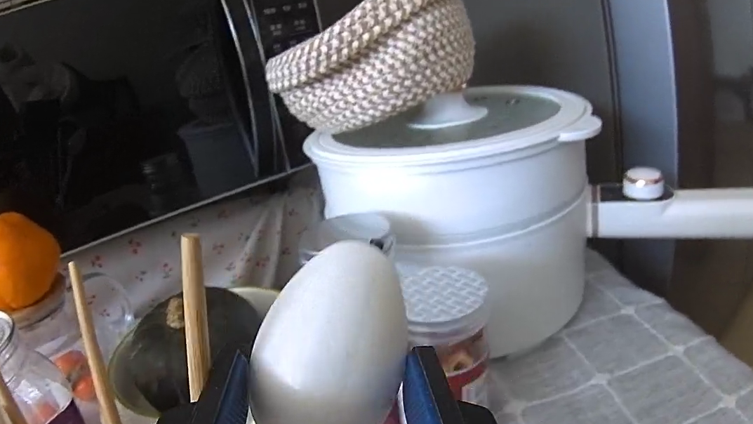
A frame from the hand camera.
Width-wise, the woven basket comes in at 8.0 cm.
Between the woven basket and the white spoon, the one that lies farther from the camera is the woven basket.
